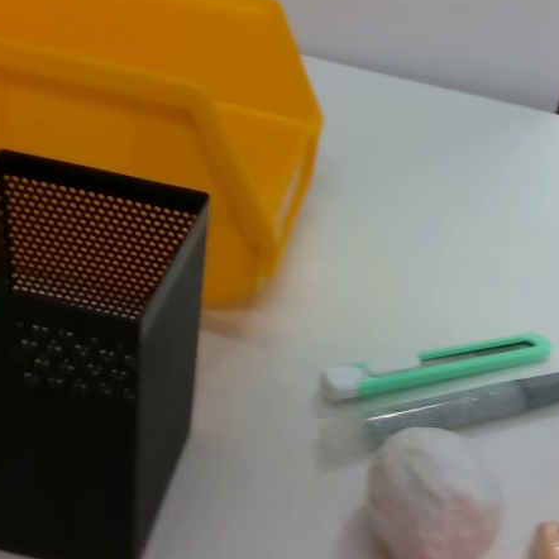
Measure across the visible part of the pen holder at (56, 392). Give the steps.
Physical size ≈ 12.7 cm
Edges: (26, 555), (62, 162)
Apparent size = sqrt((62 - 26)^2 + (555 - 162)^2) = 395 px
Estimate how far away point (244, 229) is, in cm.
32.7
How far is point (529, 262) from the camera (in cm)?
46.1
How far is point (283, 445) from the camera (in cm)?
31.1
